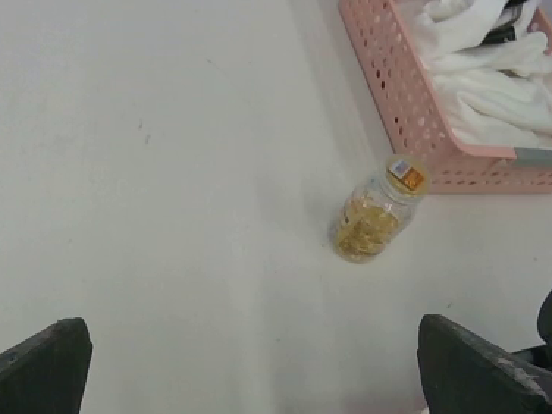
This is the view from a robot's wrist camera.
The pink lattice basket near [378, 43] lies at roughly 0.598 m from the camera.
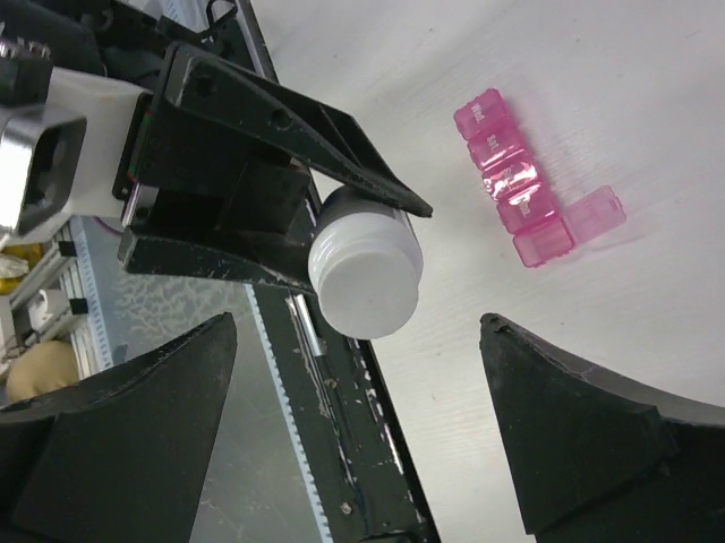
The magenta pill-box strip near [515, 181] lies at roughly 0.331 m from the camera.
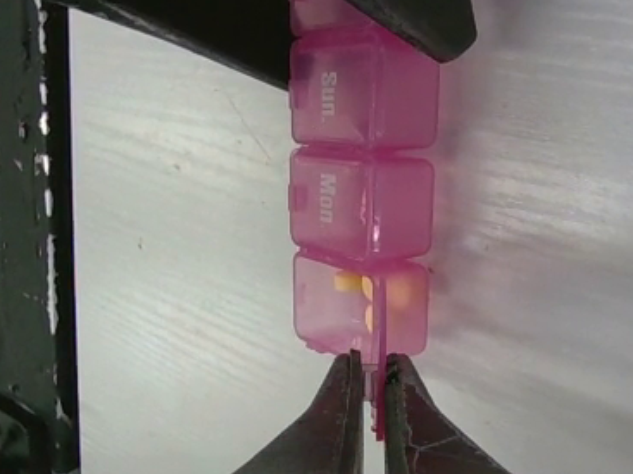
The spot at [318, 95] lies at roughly 0.173 m from the camera.
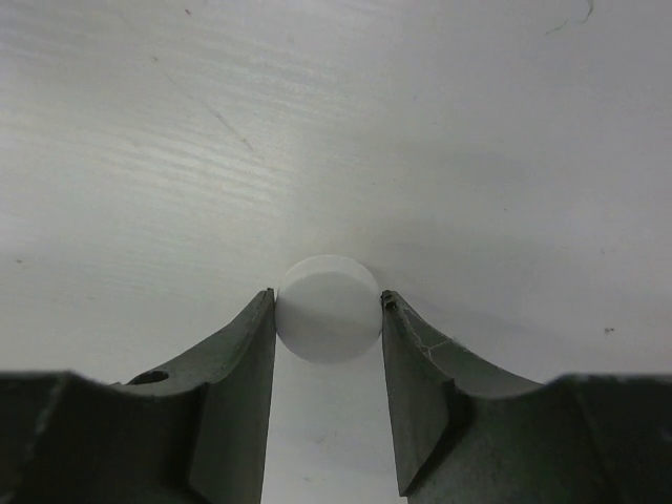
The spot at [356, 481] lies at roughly 0.203 m from the camera.
